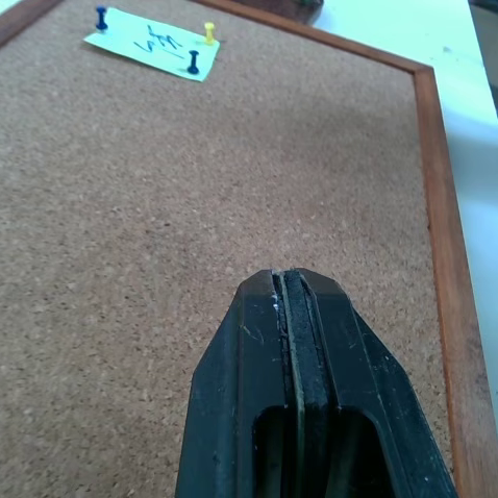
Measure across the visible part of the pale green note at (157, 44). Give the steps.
True size ≈ 7.4 cm
Edge pixels: (108, 28), (213, 63)
Size in pixels = √((213 - 108)² + (63 - 28)²) = 111 px
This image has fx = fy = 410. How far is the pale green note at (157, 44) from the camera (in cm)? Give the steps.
Depth = focal length · true size / size in pixels = 410 · 7.4 / 111 = 27.3 cm
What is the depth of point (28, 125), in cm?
20.6
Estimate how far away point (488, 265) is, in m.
0.224
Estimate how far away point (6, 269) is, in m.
0.157
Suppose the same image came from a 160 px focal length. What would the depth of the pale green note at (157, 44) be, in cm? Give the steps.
Depth = focal length · true size / size in pixels = 160 · 7.4 / 111 = 10.7 cm
